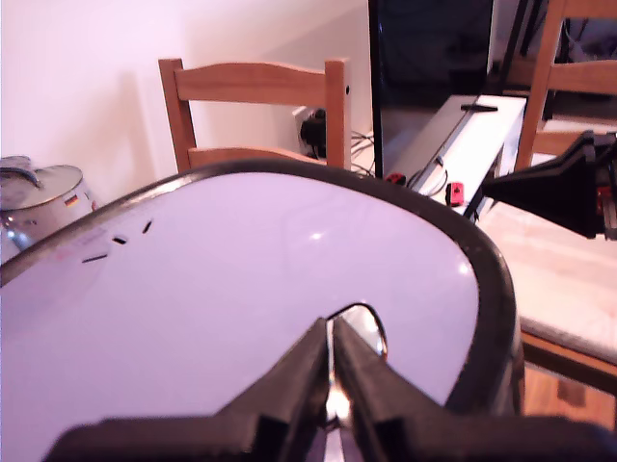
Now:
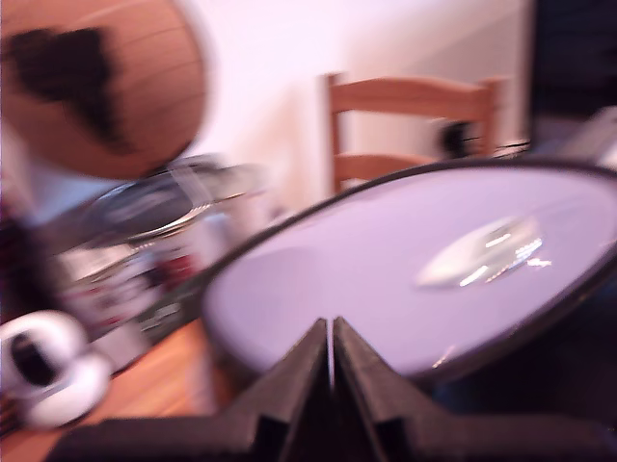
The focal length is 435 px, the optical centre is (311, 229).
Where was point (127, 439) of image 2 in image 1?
on the gripper
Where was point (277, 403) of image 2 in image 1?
on the gripper
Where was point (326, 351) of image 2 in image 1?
on the gripper
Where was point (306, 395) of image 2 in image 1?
on the gripper
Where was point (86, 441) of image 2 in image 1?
on the gripper
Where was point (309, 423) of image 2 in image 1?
on the gripper
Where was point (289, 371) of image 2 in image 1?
on the gripper
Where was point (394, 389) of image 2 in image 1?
on the gripper
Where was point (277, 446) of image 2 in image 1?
on the gripper
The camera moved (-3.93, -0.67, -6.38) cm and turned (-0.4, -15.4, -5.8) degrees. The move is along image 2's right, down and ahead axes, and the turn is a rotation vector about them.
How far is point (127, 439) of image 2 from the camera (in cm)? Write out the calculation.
Same point in image 1: it moves with the camera, so can't triangulate
Depth: about 5.6 cm
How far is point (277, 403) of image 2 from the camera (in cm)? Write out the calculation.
Same point in image 1: it moves with the camera, so can't triangulate
Depth: about 8.4 cm
